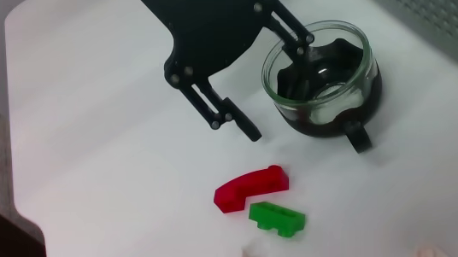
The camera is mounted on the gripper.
How long is the green block @ x=269, y=215 at its longest point? Roughly is fine. Answer: Approx. 3 centimetres.
In this image, is the green block @ x=269, y=215 narrower than 4 centimetres? Reply YES or NO. Answer: YES.
